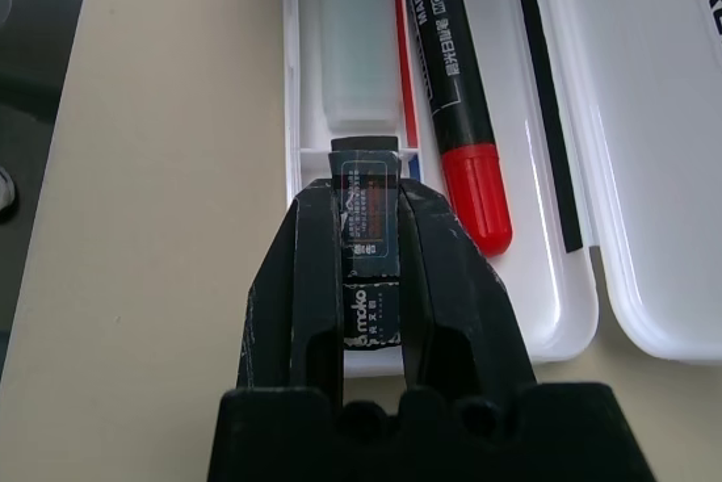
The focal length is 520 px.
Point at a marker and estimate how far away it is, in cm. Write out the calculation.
Position in the image: (465, 135)
Edge pixels: (425, 86), (479, 74)
Size in pixels = √((479 − 425)² + (86 − 74)²) = 55 px
Physical size ≈ 1.7 cm
Depth = focal length × physical size / size in pixels = 520 × 1.7 / 55 = 16.1 cm
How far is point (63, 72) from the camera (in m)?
0.34
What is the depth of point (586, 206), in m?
0.15
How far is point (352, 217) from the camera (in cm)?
10.5
